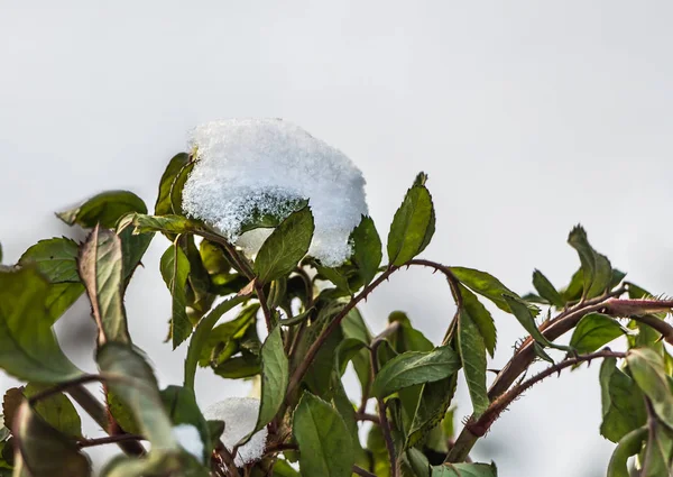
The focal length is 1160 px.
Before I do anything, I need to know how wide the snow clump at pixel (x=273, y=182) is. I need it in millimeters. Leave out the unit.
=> 70
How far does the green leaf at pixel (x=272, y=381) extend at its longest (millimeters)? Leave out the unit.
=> 38
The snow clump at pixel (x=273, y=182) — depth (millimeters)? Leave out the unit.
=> 425
